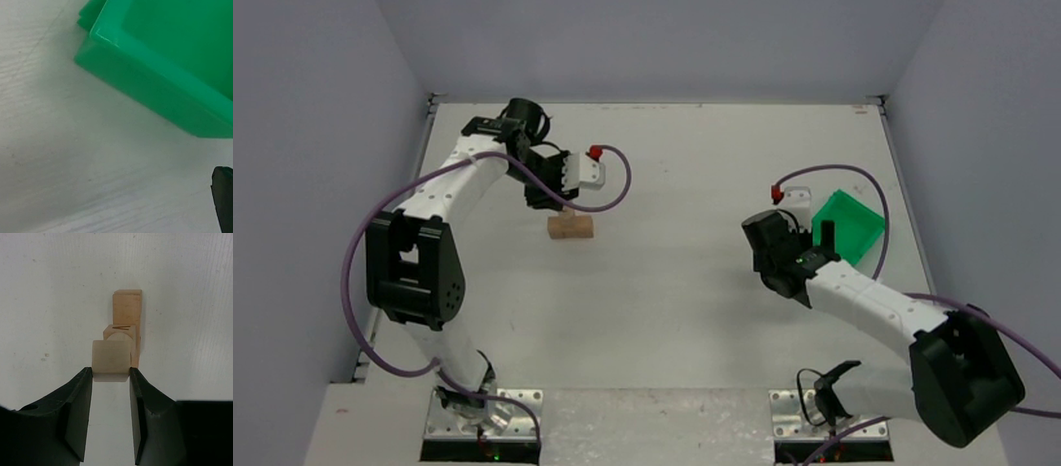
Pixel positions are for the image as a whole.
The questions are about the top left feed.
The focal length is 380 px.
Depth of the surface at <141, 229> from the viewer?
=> About 23.5 cm.
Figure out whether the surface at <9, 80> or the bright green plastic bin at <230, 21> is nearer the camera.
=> The surface at <9, 80>.
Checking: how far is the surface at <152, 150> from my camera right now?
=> About 24.1 cm.
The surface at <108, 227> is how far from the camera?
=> About 22.8 cm.
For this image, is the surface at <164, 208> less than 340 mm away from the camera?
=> Yep.
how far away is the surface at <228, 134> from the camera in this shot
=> About 21.1 cm.
